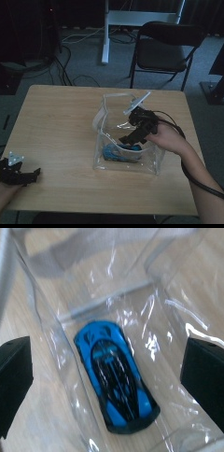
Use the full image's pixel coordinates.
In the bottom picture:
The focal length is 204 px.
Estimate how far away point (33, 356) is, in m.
0.29
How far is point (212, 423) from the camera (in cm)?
26.8
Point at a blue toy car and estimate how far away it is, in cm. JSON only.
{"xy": [117, 376], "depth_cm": 25.5}
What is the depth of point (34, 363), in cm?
29.3
